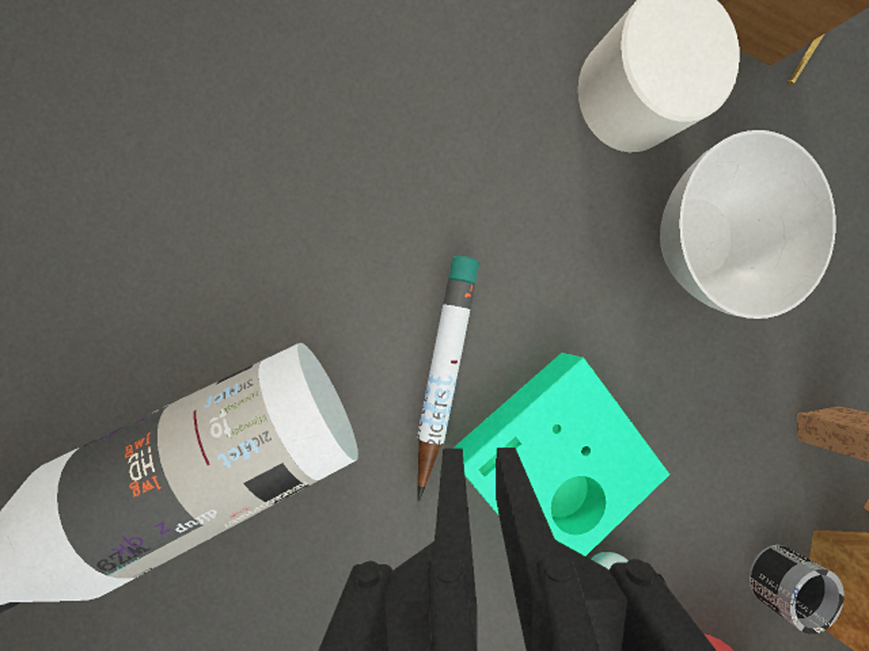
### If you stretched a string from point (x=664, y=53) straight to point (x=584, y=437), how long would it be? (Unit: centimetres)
17.2 cm.

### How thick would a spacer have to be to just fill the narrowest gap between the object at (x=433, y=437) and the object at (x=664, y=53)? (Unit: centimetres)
9.2 cm.

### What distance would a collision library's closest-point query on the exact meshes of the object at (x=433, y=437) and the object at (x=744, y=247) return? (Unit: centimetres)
8.6 cm.

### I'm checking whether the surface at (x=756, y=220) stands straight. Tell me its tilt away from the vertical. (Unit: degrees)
39°.

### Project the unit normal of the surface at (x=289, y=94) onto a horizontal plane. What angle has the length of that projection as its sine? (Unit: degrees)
0°.

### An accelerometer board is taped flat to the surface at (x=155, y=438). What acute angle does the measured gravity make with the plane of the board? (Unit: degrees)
46°.

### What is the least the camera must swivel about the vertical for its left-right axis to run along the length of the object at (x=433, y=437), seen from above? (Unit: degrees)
79°.

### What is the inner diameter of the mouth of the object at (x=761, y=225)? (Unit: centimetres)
8.1 cm.

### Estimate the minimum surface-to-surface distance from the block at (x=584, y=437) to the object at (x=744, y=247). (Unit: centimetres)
5.7 cm.

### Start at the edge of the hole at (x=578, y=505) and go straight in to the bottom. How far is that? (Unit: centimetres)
1.6 cm.

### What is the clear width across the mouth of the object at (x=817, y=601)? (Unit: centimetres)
2.9 cm.

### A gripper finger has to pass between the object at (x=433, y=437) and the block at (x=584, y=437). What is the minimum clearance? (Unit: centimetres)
0.7 cm.

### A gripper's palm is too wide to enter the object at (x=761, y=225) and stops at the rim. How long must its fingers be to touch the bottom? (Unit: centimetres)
3.4 cm.

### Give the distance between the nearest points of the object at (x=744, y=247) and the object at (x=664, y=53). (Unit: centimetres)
1.3 cm.

